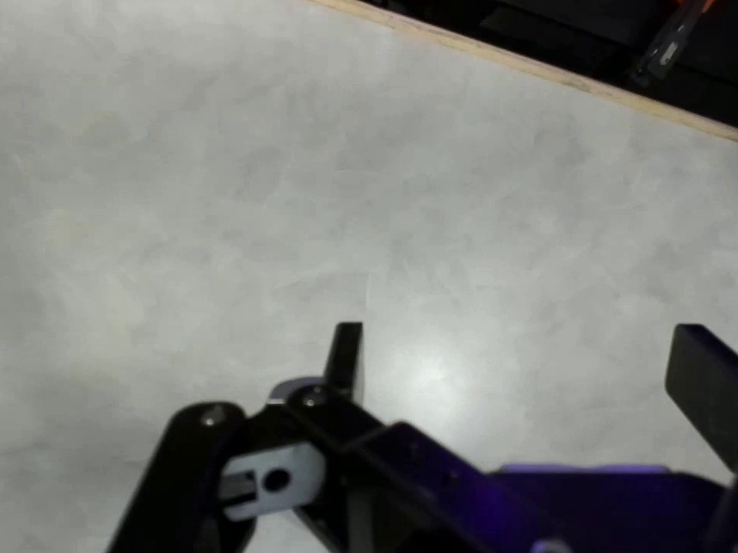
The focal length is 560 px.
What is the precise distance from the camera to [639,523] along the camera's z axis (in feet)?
0.265

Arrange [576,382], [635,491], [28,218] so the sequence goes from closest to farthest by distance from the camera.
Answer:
[635,491]
[28,218]
[576,382]

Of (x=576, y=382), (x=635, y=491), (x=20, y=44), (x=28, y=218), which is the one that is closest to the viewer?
(x=635, y=491)

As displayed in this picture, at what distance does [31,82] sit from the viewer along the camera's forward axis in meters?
0.436

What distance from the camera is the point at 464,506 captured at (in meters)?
0.077

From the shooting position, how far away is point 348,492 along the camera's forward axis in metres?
0.098

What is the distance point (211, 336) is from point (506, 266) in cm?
25.5

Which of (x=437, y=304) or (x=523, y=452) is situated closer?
(x=437, y=304)

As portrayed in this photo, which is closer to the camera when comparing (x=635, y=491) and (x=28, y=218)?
(x=635, y=491)

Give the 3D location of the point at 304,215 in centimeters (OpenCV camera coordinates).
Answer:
(-5.1, -4.9, 46.0)

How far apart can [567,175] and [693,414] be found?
347 mm

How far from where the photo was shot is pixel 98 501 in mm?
515

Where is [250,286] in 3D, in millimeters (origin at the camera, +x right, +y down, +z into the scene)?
(-97, 8, 473)

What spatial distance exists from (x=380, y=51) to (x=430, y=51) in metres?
0.039

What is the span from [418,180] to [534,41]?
6.35 inches

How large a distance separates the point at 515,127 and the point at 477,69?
5.4 cm

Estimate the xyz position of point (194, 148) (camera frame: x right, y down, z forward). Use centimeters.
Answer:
(-13.4, -9.9, 44.8)

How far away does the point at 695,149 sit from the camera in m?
0.453

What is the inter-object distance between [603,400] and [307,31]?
15.96 inches

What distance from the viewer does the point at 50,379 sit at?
488 mm

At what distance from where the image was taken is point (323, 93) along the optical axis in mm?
440

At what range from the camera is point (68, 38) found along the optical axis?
1.408 ft
